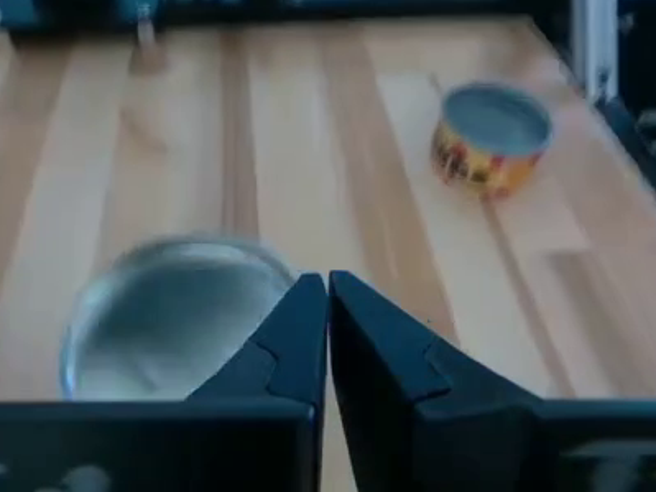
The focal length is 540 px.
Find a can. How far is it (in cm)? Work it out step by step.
Pixel: (490, 140)
Opposite edges: (437, 123), (539, 154)
Size in the image = sqrt((539 - 437)^2 + (154 - 123)^2) = 107 px
Real size: about 5.6 cm
Depth = focal length * real size / size in the image = 540 * 5.6 / 107 = 28.3 cm
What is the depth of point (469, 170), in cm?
29.4
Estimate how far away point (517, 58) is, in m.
0.389
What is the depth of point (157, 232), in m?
0.288
